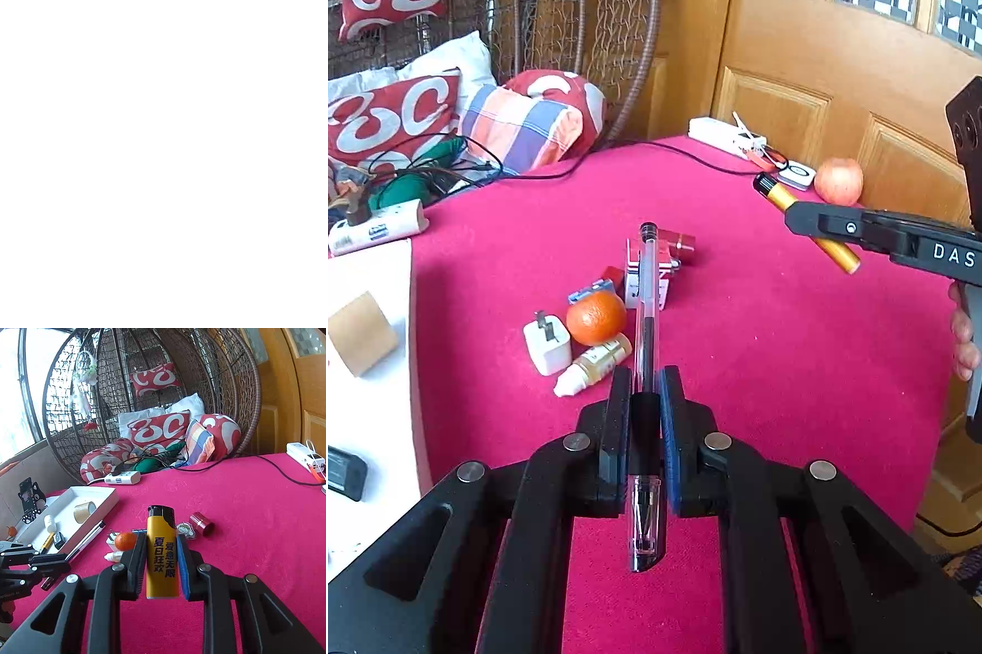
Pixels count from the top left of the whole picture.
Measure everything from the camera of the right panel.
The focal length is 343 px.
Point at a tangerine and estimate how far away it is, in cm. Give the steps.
Position in the image: (596, 318)
Edge pixels: (569, 332), (623, 304)
Span in the image = sqrt((623 - 569)^2 + (332 - 304)^2) = 61 px
Actual span: about 4.0 cm
Distance = focal length * actual span / span in the image = 343 * 4.0 / 61 = 22.5 cm
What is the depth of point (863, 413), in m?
0.219
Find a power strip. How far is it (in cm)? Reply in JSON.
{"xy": [724, 137], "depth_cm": 59.3}
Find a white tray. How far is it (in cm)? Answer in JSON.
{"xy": [411, 332], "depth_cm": 19.9}
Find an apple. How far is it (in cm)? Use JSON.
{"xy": [838, 181], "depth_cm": 45.0}
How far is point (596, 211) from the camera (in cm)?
39.5
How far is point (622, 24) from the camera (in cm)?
54.9
